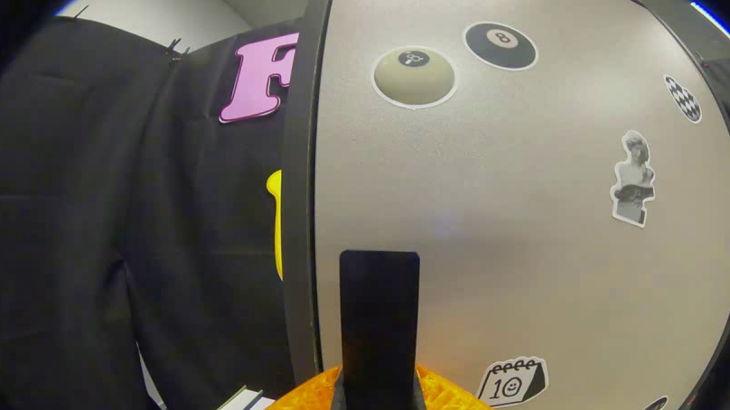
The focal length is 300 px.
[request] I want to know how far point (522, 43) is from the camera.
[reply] 14.2 cm
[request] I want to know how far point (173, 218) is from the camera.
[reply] 72.2 cm
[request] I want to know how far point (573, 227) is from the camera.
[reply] 12.9 cm
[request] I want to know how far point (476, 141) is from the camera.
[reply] 14.0 cm
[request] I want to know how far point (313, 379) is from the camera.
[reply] 10.8 cm
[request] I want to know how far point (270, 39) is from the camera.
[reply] 74.6 cm
